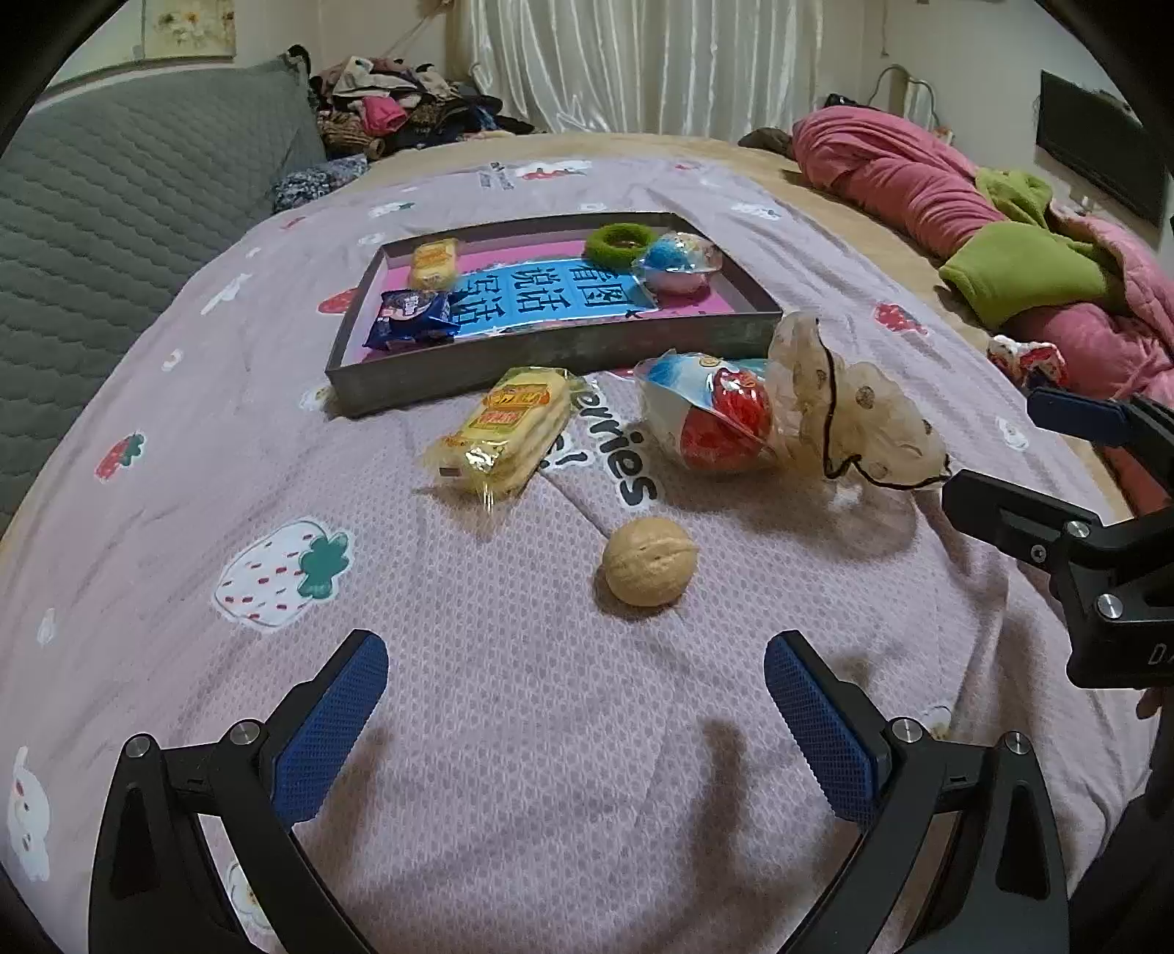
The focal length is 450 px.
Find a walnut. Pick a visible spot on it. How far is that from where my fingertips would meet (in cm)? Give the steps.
Where the fingertips would meet: at (579, 621), depth ≈ 13.1 cm
Walnut: at (650, 562), depth ≈ 15.5 cm
Forward = object depth - fingertip depth = 15.5 - 13.1 = 2.4 cm
Right of the fingertips ≈ 2.5 cm
Down from the fingertips ≈ -1.4 cm
Straight-line distance = √(forward² + right² + down²) = √(2.4² + 2.5² + (-1.4)²) = 3.7 cm
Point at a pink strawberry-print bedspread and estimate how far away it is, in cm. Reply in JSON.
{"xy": [513, 771], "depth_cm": 12.7}
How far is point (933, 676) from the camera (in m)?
0.135
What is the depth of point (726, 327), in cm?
26.9
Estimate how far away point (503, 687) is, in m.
0.148
